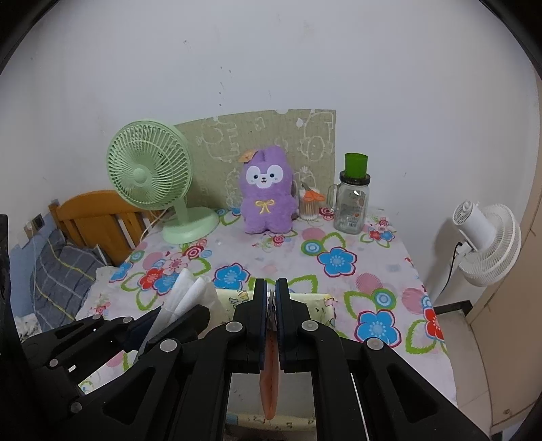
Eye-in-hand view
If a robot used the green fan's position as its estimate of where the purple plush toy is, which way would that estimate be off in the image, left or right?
left
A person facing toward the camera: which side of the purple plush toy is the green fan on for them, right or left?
right
